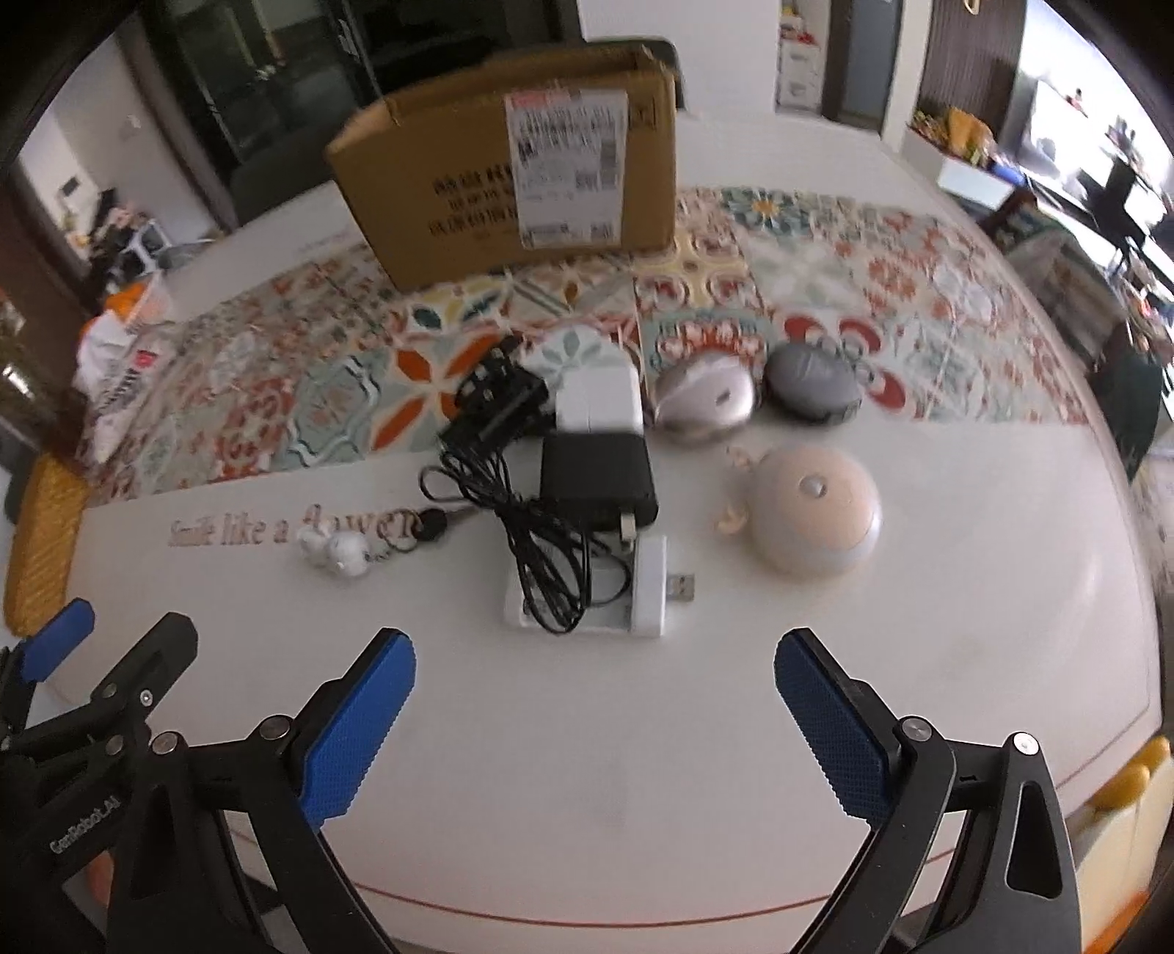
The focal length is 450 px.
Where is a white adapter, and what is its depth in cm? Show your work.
Pixel: (599, 400)
Opposite edges: (554, 400), (640, 396)
Apparent size = sqrt((640 - 554)^2 + (400 - 396)^2) = 86 px
Actual size: about 4.5 cm
Depth = focal length * actual size / apparent size = 450 * 4.5 / 86 = 23.5 cm
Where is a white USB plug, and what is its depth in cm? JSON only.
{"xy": [652, 583], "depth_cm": 20.2}
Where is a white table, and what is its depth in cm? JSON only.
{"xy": [660, 770], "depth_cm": 18.3}
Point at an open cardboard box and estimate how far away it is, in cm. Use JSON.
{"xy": [513, 153], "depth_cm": 22.8}
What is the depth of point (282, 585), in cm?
24.1
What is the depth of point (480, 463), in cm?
24.4
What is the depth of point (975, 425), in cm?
23.1
